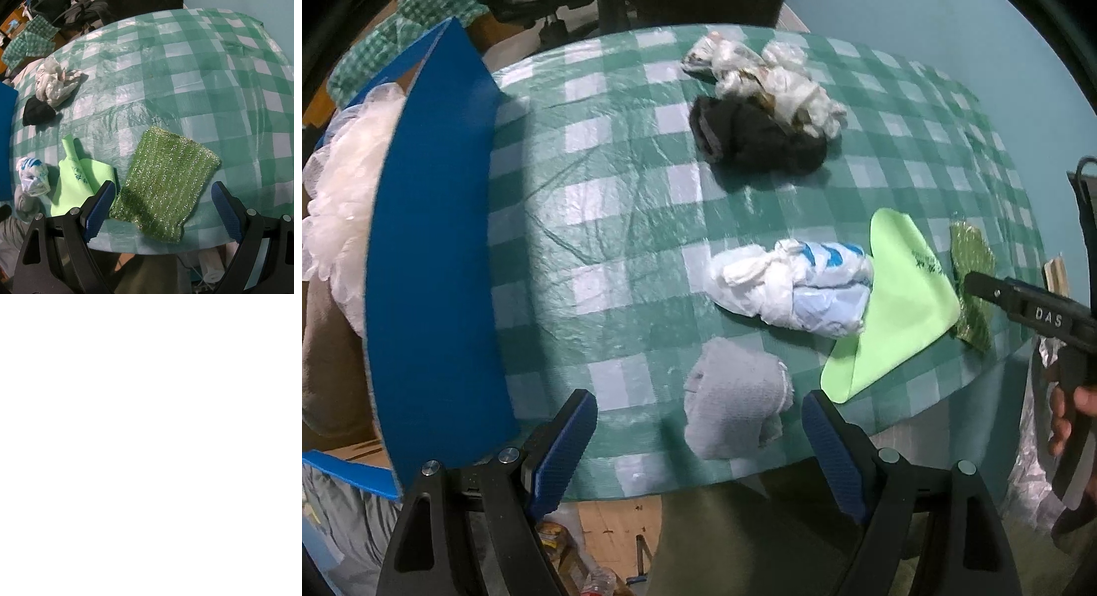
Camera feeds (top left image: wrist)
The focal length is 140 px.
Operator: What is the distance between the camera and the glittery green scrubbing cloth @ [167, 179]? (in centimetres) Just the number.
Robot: 13.0
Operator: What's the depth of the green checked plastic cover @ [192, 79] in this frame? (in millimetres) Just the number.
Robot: 150
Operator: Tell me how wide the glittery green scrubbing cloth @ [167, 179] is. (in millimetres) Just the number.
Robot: 76
